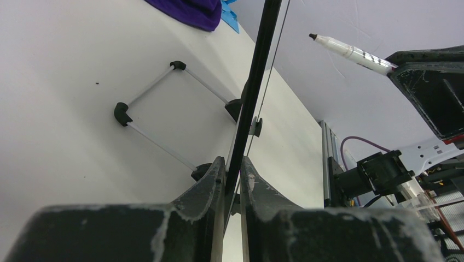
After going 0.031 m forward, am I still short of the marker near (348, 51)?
Yes

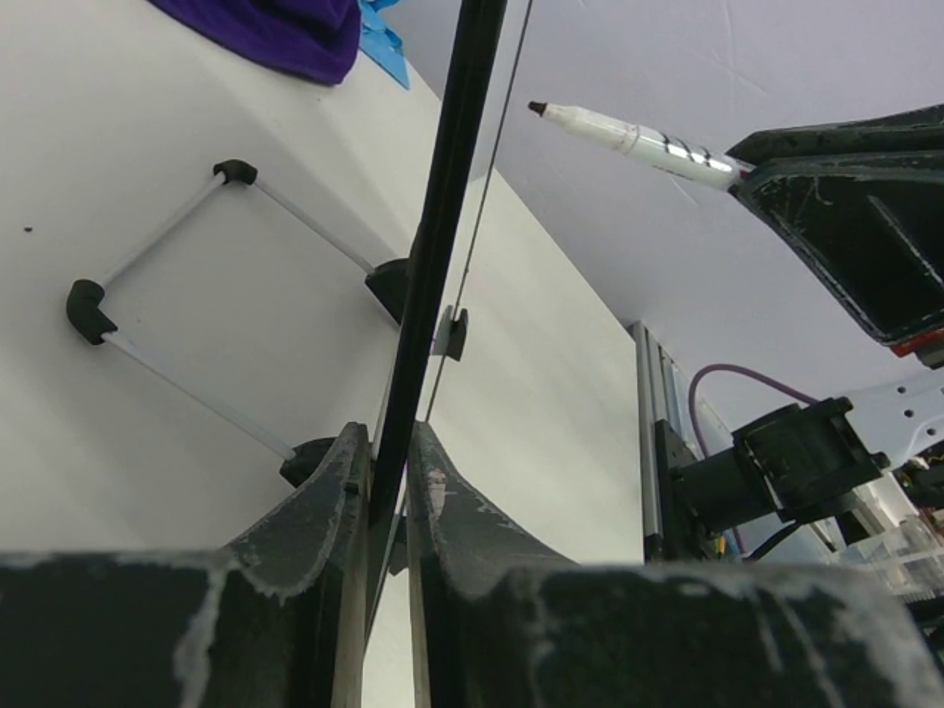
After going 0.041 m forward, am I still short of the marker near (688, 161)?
Yes

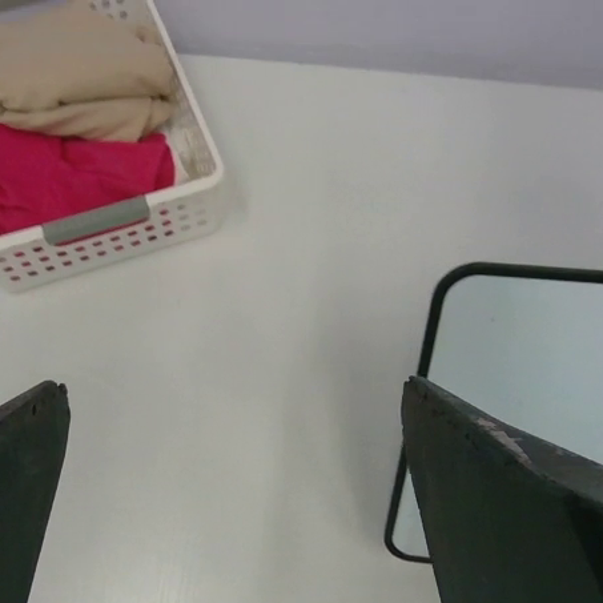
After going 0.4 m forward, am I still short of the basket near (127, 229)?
No

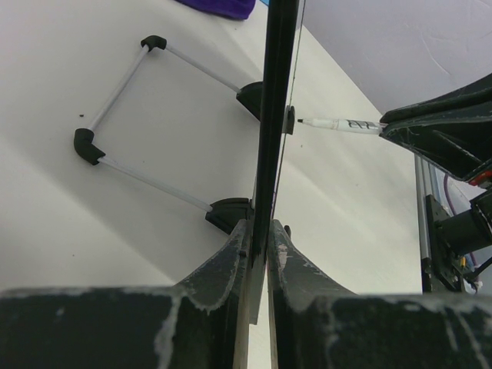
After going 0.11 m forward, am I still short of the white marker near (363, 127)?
Yes

